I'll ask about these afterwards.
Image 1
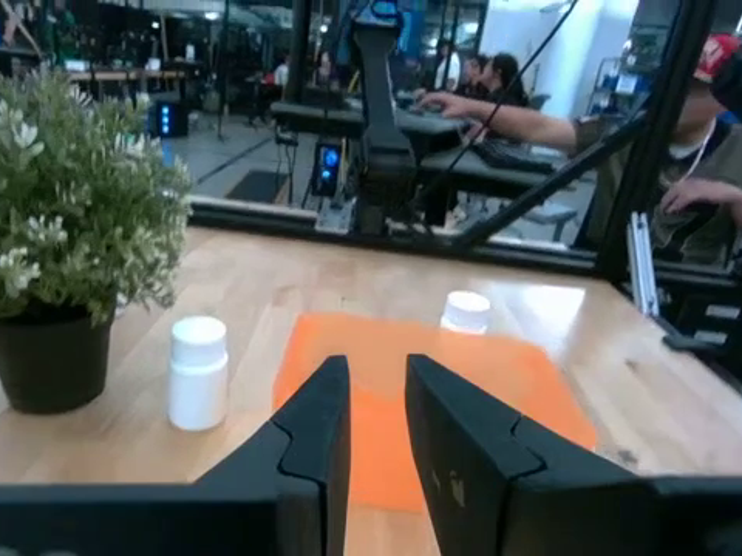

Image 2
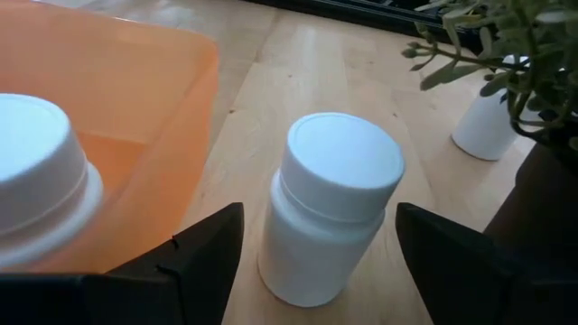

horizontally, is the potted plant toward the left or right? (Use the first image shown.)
left
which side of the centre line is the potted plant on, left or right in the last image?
right
